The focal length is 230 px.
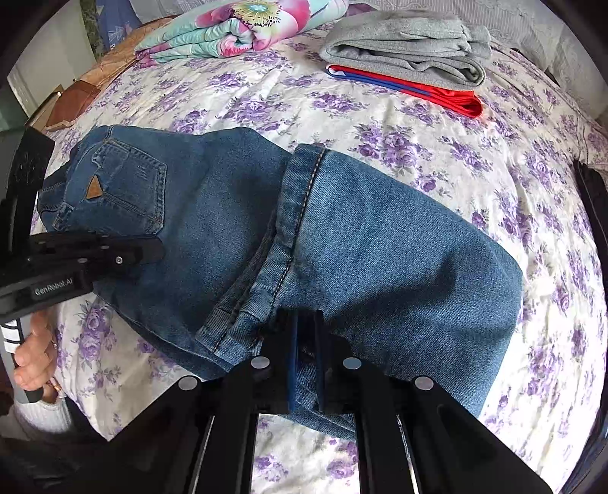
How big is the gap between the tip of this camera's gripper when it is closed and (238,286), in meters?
0.045

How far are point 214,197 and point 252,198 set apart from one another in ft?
0.094

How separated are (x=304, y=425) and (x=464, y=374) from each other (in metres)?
0.092

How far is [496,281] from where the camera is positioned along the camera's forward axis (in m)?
0.099

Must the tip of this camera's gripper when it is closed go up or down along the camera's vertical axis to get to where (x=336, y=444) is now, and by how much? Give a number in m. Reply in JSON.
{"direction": "down", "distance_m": 0.074}

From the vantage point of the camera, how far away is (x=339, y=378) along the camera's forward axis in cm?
7.4

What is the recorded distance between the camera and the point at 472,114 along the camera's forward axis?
22.0cm

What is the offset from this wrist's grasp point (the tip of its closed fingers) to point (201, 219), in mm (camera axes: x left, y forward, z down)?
(73, 21, -64)

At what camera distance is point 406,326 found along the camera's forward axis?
102 millimetres

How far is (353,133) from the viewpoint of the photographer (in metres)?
0.205

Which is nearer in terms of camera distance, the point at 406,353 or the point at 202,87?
the point at 406,353

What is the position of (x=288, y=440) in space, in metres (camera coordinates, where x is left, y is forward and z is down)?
(0.010, 0.108, 0.108)

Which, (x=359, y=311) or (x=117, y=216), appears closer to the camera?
(x=359, y=311)

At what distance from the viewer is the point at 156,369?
0.126 m

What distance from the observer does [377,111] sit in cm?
21.8

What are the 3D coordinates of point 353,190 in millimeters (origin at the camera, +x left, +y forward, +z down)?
(-23, 106, -33)

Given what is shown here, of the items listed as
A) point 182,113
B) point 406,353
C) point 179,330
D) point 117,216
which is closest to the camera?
point 406,353

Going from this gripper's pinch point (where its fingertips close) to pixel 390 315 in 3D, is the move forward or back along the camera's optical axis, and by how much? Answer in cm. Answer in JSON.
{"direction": "back", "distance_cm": 2.3}

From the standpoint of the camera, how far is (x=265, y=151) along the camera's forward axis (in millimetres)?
165

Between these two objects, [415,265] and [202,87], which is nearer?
[415,265]

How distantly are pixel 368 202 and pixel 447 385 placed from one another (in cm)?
10.0

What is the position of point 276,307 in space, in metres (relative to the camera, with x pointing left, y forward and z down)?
(0.015, 0.116, 0.024)

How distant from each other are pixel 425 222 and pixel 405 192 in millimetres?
19

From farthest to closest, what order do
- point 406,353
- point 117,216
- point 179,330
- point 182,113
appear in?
point 182,113 → point 117,216 → point 179,330 → point 406,353

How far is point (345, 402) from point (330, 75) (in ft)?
1.195

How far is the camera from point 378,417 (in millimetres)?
52

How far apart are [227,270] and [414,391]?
0.122 metres
